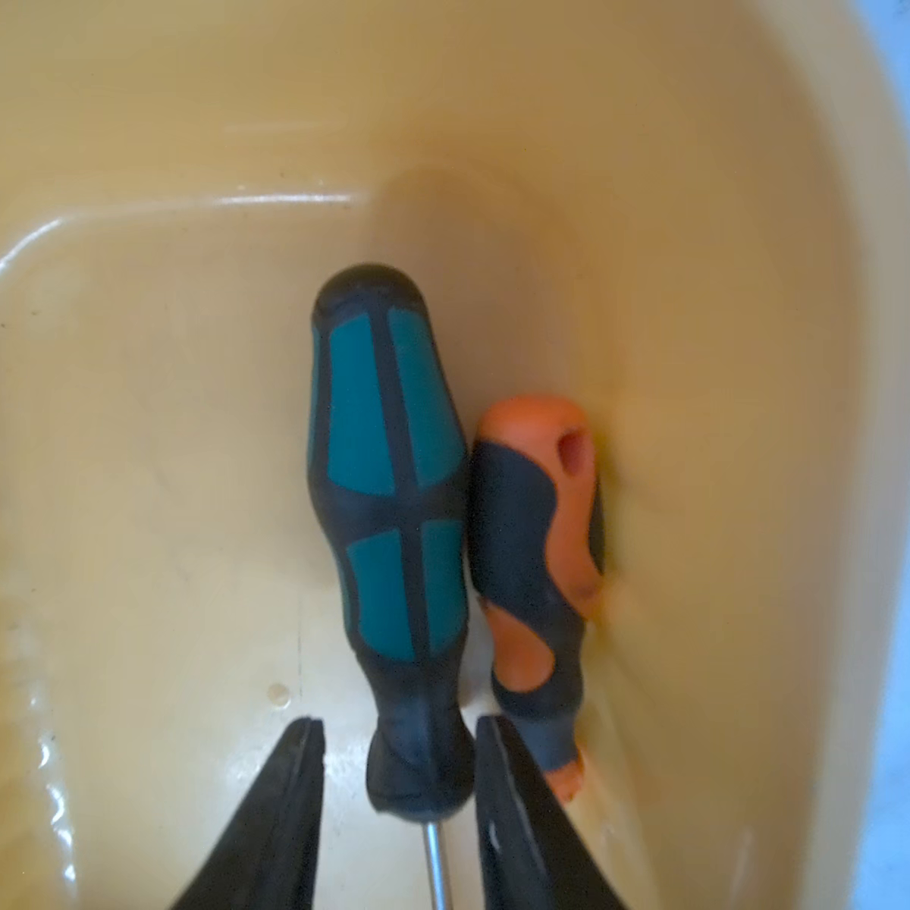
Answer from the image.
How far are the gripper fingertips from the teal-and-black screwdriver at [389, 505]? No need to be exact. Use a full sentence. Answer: The teal-and-black screwdriver at [389, 505] lies roughly 0.05 m from the fingertips.
